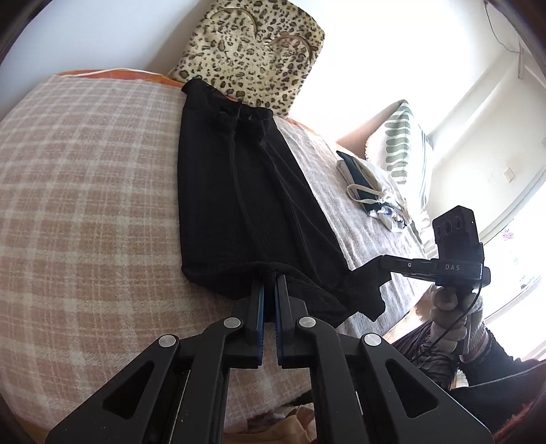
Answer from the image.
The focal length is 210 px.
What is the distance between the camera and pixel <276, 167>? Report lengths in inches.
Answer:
13.1 in.
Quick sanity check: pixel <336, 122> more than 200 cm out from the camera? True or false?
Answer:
False.
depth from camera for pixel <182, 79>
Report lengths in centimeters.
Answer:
38.5 cm.
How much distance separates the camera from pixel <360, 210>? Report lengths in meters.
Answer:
0.455 m.
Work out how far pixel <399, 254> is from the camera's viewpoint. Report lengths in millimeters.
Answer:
467 mm.
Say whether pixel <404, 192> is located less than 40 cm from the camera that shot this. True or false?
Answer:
False.
